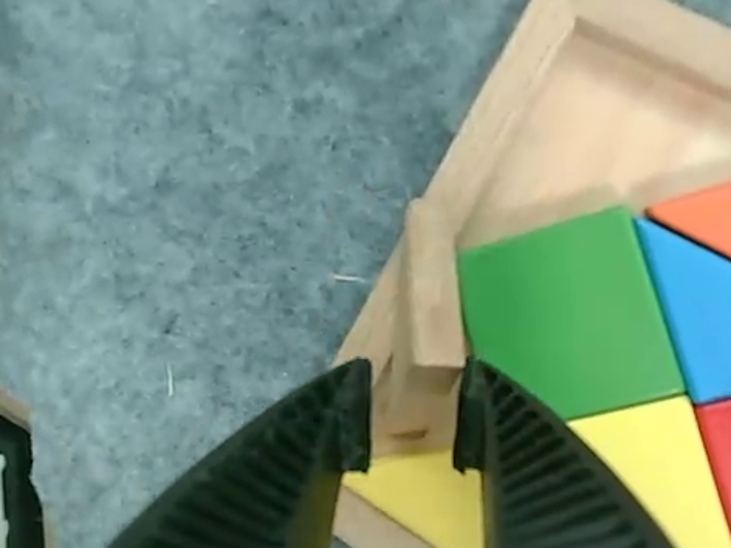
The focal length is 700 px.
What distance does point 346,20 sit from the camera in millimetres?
151

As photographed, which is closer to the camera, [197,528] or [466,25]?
[197,528]

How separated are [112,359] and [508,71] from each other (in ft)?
0.36

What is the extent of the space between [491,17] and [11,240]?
0.412 feet

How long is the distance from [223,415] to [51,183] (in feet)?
0.23

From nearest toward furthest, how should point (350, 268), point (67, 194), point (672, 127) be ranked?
point (672, 127), point (350, 268), point (67, 194)

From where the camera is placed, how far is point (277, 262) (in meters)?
0.16

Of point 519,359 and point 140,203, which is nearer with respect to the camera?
point 519,359

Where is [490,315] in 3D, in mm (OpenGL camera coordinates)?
(24, -8, -131)

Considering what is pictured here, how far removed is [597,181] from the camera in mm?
132

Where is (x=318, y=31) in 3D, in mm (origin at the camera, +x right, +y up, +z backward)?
(-10, 53, -153)

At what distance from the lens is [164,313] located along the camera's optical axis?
16.4cm

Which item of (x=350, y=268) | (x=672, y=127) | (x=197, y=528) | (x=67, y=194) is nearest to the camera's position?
(x=197, y=528)

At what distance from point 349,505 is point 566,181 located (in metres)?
0.08

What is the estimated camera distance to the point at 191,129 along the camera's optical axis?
0.535 feet

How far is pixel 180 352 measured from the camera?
163mm

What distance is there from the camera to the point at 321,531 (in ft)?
0.34

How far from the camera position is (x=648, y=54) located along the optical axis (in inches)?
4.92

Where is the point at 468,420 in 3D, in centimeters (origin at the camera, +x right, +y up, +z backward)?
(1.7, -2.4, -11.3)

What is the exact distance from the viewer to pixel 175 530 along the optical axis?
3.44 inches

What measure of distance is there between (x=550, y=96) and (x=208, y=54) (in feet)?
0.26

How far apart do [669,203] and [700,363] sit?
1.13 inches
